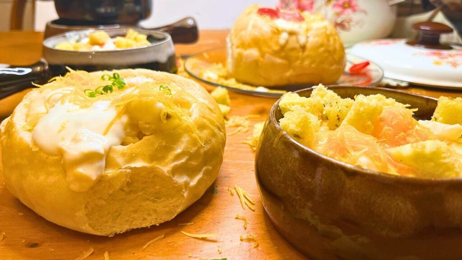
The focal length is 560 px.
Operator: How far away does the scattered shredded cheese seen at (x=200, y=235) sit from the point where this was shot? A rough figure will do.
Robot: About 37 cm.
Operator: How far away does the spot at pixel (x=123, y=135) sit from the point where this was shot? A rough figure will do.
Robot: About 37 cm.
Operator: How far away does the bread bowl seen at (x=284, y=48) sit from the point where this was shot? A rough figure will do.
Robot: About 58 cm.
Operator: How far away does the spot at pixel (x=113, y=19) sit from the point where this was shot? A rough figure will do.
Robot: About 69 cm.
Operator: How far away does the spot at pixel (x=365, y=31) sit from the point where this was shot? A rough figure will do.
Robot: About 80 cm.
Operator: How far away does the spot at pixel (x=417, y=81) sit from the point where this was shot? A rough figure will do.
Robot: About 61 cm.
